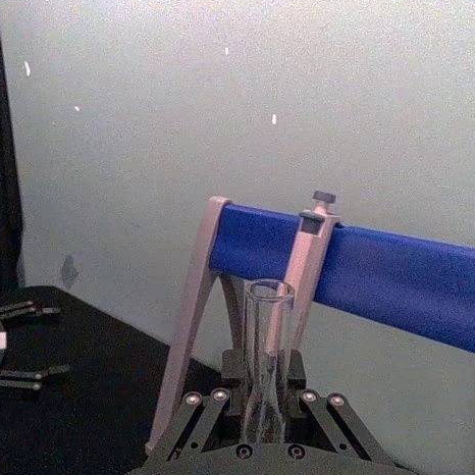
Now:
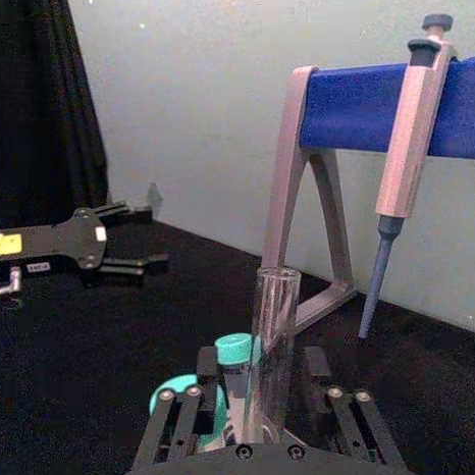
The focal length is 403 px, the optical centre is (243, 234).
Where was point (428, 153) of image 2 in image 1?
[314, 299]
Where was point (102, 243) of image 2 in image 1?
[0, 351]
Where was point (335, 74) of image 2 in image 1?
[244, 211]
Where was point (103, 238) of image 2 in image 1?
[2, 345]
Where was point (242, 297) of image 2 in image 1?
[145, 395]
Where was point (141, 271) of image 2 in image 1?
[38, 385]
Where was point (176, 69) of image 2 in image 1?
[106, 156]
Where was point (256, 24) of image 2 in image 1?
[184, 135]
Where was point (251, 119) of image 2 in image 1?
[172, 216]
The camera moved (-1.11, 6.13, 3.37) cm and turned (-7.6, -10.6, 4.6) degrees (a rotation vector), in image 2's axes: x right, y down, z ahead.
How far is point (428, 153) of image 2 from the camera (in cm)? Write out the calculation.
Match in image 1: (314, 299)
Lens distortion: small
Corrected for the turn = (314, 299) rotated by (7.6, 10.6, -4.6) degrees = (396, 238)
Disparity in y = 238 - 153 = 85 px
Pixels from centre = 238 - 234 = 4 px
Depth = (focal length * move down - pixels from centre * move ahead) / disparity = (403 * 6.13 - 4 * 3.37) / 85 = (2470.39 - 13.48) / 85 = 2456.91 / 85 = 28.9 cm
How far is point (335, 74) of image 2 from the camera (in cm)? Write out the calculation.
Match in image 1: (244, 211)
Lens distortion: small
Corrected for the turn = (244, 211) rotated by (7.6, 10.6, -4.6) degrees = (316, 153)
Disparity in y = 153 - 74 = 79 px
Pixels from centre = 153 - 234 = -81 px
Depth = (focal length * move down - pixels from centre * move ahead) / disparity = (403 * 6.13 - (-81) * 3.37) / 79 = (2470.39 - (-272.97)) / 79 = 2743.36 / 79 = 34.7 cm
